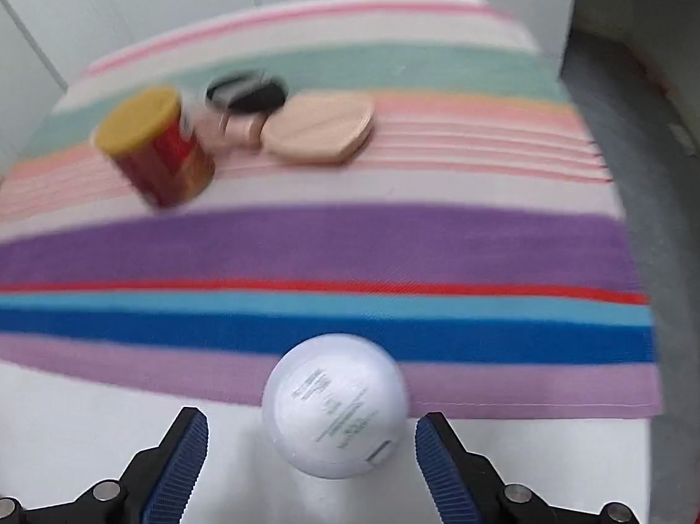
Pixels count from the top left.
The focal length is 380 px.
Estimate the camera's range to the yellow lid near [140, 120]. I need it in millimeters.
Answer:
178 millimeters
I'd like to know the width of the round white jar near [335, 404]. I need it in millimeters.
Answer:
56 millimeters
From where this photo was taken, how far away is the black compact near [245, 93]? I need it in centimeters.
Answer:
20.8 centimeters
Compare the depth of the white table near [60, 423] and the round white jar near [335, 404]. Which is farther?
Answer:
the white table
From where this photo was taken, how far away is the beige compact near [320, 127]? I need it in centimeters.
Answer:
20.6 centimeters
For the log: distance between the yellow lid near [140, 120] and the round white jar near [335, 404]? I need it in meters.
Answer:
0.183 meters
